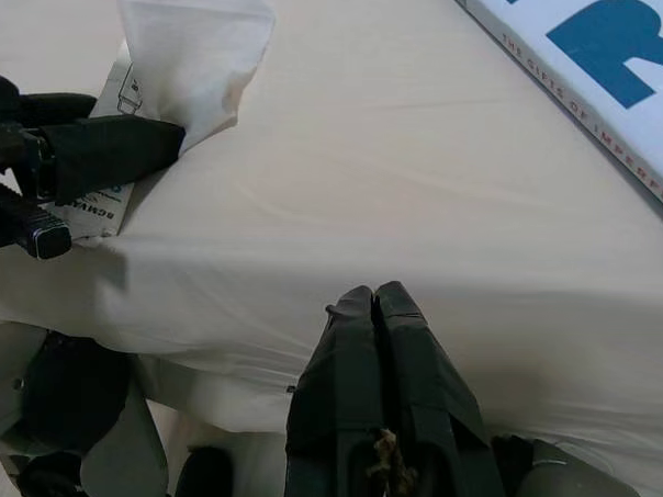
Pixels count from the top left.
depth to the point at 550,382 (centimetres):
15.1
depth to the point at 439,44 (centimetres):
15.7
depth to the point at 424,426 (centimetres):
6.3
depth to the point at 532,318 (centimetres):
13.2
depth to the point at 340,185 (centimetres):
15.1
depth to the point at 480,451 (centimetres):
6.5
